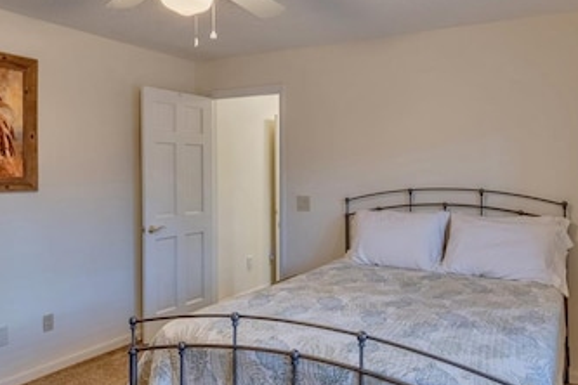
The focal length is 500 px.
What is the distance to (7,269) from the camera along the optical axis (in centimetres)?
331

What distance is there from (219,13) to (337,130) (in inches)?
50.5

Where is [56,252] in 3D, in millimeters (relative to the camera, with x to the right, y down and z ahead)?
(-1583, 404, 3576)

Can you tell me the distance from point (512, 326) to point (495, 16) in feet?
6.95

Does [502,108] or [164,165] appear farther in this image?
[164,165]

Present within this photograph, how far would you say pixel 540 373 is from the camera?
1.61 meters

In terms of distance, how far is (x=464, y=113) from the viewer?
11.3 feet

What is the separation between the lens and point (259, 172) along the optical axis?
218 inches

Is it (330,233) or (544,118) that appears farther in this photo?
(330,233)

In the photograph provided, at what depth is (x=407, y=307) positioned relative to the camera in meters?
2.28

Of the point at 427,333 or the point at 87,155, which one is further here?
the point at 87,155

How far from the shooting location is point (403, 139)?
367cm

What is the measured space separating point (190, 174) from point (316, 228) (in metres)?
1.16

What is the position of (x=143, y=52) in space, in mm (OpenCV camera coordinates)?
(-1167, -1139, 4125)

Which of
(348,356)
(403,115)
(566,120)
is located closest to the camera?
(348,356)

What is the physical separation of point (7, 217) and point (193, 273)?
1511 millimetres

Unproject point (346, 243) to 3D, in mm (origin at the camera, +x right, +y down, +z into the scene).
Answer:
(460, 394, 3926)

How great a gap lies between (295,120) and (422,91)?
1.07m

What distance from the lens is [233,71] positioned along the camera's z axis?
446 cm

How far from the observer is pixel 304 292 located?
2578 mm

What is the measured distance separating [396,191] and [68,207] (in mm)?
2346

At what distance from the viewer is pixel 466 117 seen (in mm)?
3426

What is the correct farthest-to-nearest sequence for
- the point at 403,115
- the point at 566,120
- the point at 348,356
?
the point at 403,115, the point at 566,120, the point at 348,356
